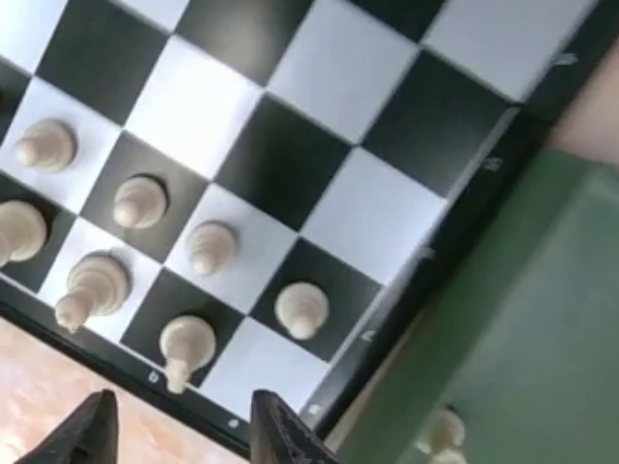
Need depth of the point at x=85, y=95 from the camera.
21.8 cm

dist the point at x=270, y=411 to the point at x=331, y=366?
11.5 cm

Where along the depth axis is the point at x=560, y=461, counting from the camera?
26.1 cm

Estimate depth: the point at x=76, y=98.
21.8 cm

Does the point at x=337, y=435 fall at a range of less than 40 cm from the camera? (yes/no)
Yes

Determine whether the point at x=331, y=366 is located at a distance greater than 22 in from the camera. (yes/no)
No

